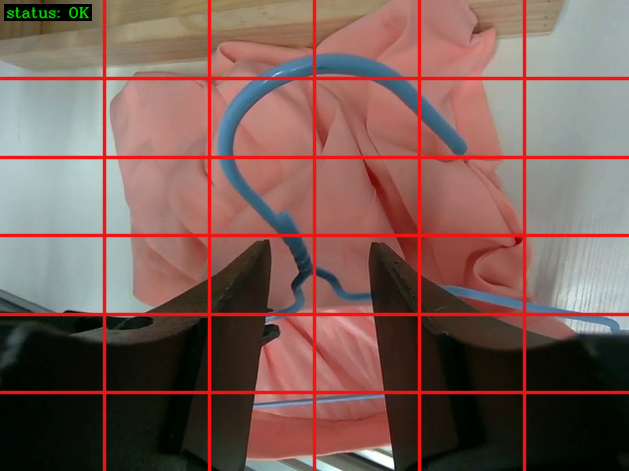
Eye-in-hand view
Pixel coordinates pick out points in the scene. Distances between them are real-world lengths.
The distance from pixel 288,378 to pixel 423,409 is 10.5 inches.
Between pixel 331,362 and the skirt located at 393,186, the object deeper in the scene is pixel 331,362.
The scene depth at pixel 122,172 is 15.6 inches.
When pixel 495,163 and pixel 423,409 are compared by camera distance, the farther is pixel 495,163.
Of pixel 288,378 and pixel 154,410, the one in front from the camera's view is pixel 154,410.
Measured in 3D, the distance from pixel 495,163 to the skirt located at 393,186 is 3.2 inches.
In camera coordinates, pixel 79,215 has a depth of 18.2 inches.
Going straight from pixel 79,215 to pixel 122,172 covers 4.6 inches.
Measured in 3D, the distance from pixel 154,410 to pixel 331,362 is 10.8 inches.
